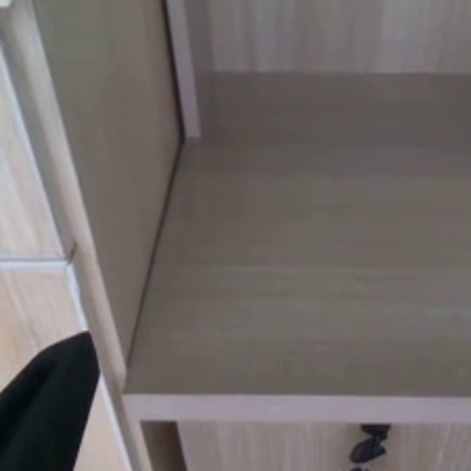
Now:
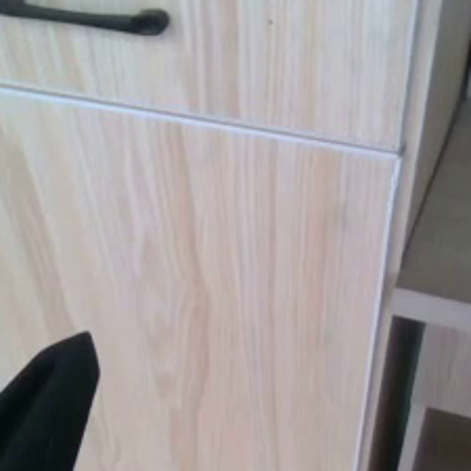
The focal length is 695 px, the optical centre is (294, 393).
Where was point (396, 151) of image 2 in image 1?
[63, 257]
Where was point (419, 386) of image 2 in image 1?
out of view
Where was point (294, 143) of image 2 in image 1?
out of view
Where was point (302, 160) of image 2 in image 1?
out of view
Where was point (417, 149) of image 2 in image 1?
[94, 242]
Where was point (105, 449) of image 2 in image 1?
out of view
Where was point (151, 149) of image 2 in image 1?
out of view
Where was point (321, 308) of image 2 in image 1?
hidden
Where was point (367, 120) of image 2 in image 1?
[15, 229]
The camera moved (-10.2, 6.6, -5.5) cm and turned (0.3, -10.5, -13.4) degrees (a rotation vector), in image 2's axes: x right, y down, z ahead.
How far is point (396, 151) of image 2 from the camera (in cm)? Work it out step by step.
Match in image 1: (63, 257)
Lens distortion: small
Without the rotation = (63, 257) rotated by (-0.3, 10.5, 13.4) degrees = (232, 232)
Parallax in x = 232 - 396 = -164 px
Pixels from centre = 232 - 294 = -62 px
Depth = (focal length * move right - pixels from centre * move ahead) / parallax = (695 * (-10.2) - (-62) * (-5.5)) / (-164) = (-7089 - 341) / (-164) = -7430 / (-164) = 45.3 cm
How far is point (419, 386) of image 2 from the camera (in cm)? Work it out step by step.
Match in image 1: out of view, so can't triangulate
Estimated depth ~ 61.9 cm
